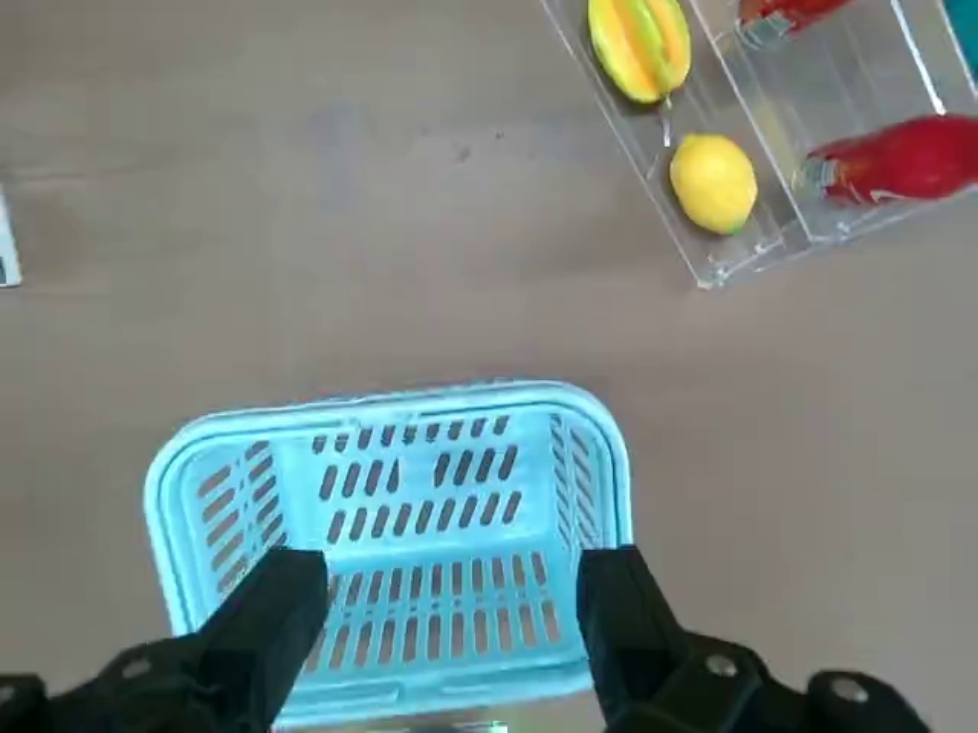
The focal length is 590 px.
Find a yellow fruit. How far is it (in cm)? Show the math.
Location: (711, 174)
Edge pixels: (672, 161), (753, 202)
Size in the image = √((753 − 672)² + (202 − 161)²) = 91 px
Physical size ≈ 7.5 cm
Depth = focal length × physical size / size in the image = 590 × 7.5 / 91 = 48.6 cm
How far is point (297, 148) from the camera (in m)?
0.514
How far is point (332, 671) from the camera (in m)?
0.451
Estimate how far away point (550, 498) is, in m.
0.577
